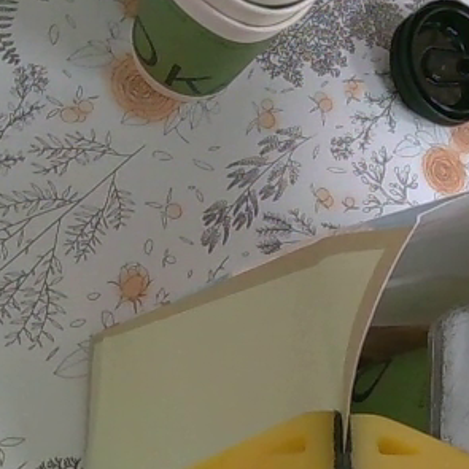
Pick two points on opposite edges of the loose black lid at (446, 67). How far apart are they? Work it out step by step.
Physical span ≈ 9.0 cm
Edges: (425, 3), (464, 122)
Span in the image = sqrt((464 - 425)^2 + (122 - 3)^2) = 125 px
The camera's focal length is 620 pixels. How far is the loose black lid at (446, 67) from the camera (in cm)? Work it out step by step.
Depth = focal length * physical span / span in the image = 620 * 9.0 / 125 = 44.6 cm
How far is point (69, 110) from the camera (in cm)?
34.4
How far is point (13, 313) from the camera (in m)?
0.30
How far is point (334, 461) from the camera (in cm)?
7.5
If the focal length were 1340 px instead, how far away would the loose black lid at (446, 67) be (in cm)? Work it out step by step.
Depth = focal length * physical span / span in the image = 1340 * 9.0 / 125 = 96.5 cm
